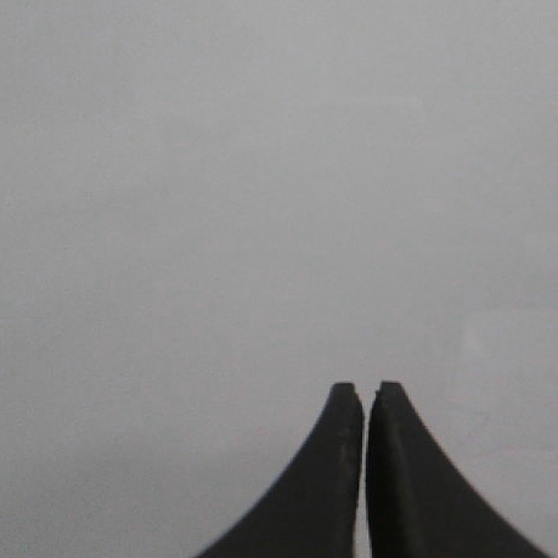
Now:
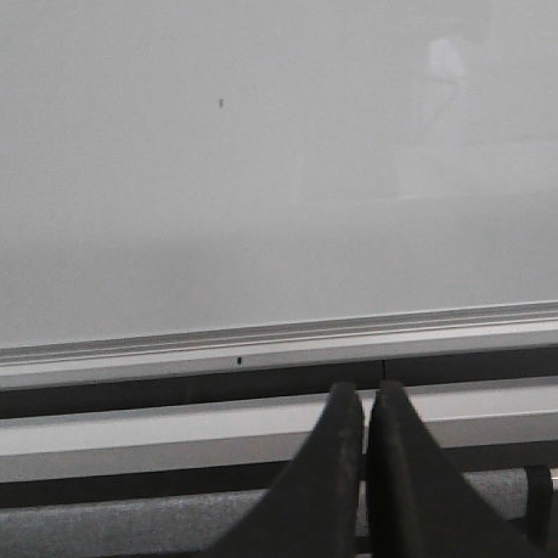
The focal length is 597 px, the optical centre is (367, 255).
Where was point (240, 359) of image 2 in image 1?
out of view
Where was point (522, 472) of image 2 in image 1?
out of view
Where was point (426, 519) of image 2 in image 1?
on the gripper
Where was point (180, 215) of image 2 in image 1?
out of view
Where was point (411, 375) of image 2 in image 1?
out of view
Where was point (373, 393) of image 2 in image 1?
on the gripper
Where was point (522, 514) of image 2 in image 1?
out of view
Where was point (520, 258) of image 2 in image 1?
out of view
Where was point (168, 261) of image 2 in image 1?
out of view
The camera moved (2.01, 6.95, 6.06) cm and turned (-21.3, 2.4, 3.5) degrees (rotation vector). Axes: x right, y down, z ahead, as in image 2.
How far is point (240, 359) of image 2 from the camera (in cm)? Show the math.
Match in image 1: out of view, so can't triangulate
Depth by eye ≈ 23.2 cm
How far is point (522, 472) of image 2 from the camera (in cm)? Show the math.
Match in image 1: out of view, so can't triangulate
Depth by eye ≈ 29.6 cm
